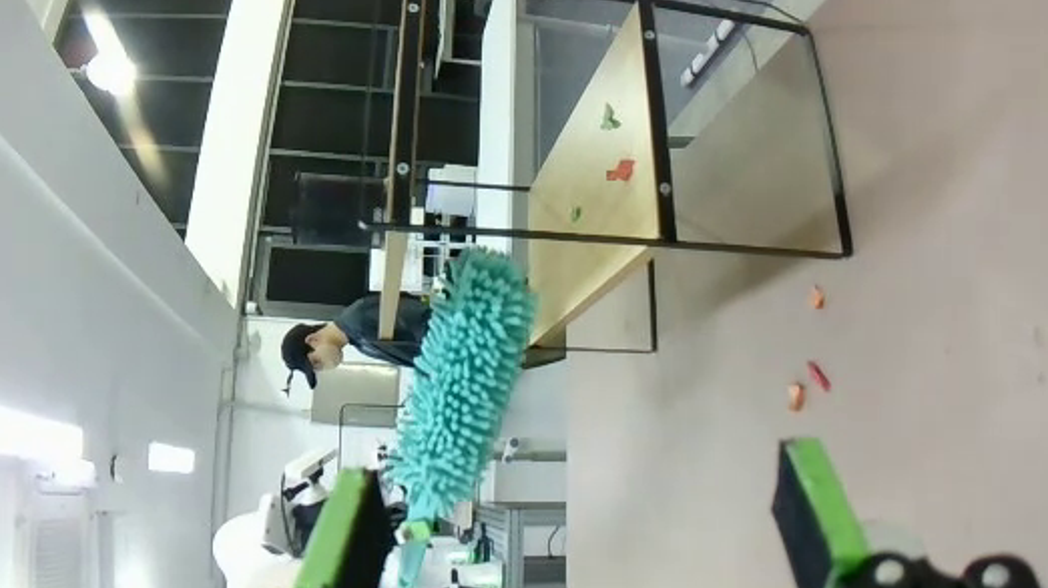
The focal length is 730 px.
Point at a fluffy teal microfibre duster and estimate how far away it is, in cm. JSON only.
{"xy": [482, 314], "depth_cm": 66.7}
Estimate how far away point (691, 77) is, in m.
3.058
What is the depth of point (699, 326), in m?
0.804
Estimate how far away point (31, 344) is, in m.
2.755
